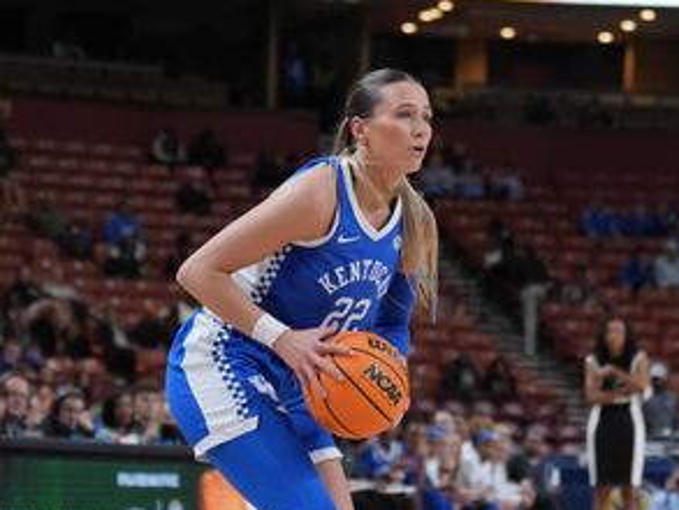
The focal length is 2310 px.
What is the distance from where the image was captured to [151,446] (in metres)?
14.5

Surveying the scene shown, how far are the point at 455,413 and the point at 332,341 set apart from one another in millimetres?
18418

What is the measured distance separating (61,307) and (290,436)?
18640mm

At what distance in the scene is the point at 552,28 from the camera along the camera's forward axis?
39822mm

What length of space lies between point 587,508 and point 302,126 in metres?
13.7

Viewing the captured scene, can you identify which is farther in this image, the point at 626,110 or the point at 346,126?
the point at 626,110

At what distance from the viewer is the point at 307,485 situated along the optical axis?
6.28m

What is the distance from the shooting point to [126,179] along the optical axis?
32.8 meters

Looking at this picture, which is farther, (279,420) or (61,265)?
(61,265)

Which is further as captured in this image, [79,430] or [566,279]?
[566,279]

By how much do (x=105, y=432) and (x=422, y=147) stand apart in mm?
10750

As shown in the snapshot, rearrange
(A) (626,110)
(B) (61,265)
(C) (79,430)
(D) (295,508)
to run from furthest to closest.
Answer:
(A) (626,110) → (B) (61,265) → (C) (79,430) → (D) (295,508)

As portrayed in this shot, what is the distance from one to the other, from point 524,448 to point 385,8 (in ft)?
47.0

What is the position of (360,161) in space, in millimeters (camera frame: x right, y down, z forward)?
(57, -255, 6274)

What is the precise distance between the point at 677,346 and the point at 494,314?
264 cm

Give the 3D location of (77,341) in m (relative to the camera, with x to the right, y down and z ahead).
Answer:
(-2.69, 0.89, 23.93)

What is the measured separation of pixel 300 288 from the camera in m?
6.32

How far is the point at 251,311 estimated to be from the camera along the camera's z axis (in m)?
6.10

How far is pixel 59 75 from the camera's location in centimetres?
3652

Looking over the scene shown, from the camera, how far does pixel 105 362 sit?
24298mm

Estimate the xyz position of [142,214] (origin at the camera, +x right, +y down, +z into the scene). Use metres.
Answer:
(-2.72, -0.56, 32.08)

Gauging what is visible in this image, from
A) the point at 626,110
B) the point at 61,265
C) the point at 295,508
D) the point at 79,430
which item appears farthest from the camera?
the point at 626,110

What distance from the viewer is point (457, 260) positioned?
111 feet
